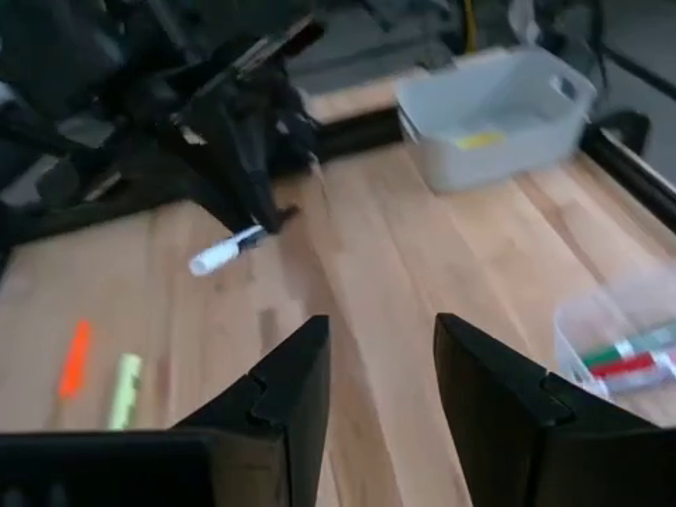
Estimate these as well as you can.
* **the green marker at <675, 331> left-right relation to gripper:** right
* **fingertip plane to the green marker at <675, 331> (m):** 0.21
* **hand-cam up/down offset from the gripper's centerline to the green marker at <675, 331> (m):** 0.12 down
